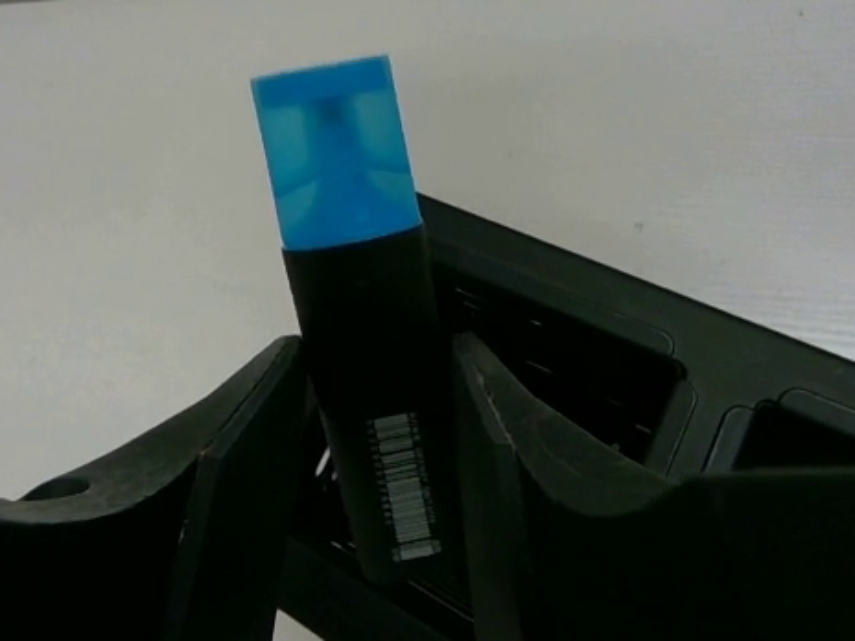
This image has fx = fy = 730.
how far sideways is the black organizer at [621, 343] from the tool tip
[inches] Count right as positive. 2.2
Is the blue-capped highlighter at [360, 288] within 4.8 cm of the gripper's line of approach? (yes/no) yes
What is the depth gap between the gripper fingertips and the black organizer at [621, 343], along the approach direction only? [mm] 10
